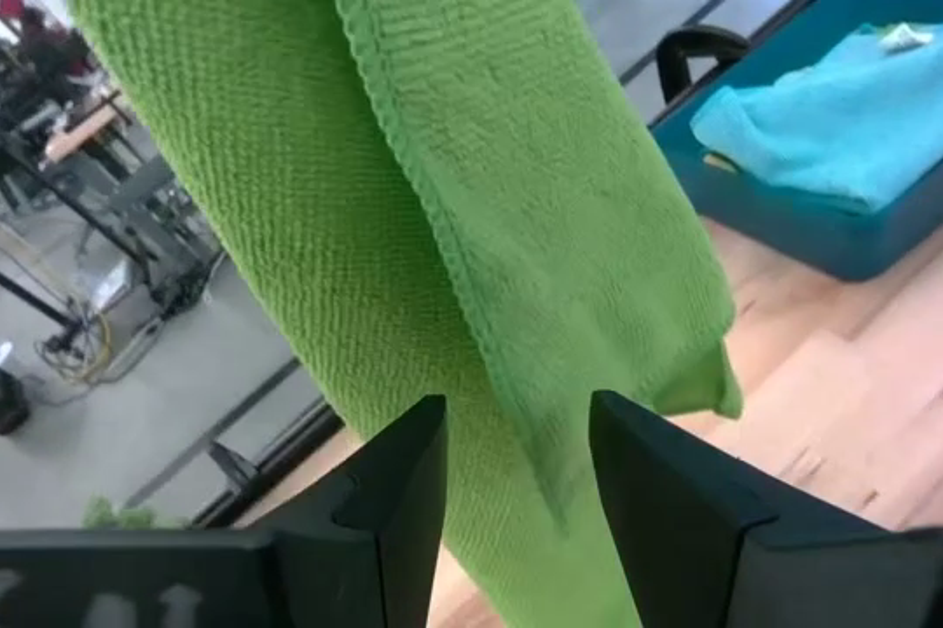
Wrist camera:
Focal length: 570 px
Imagine arms parked at each side of the frame. Which arm, left or right, would need to stretch less to reach the blue towel at (844, 131)?
=> right
Does dragging the blue towel at (844, 131) rightward take it away from the middle of the image?
=> yes
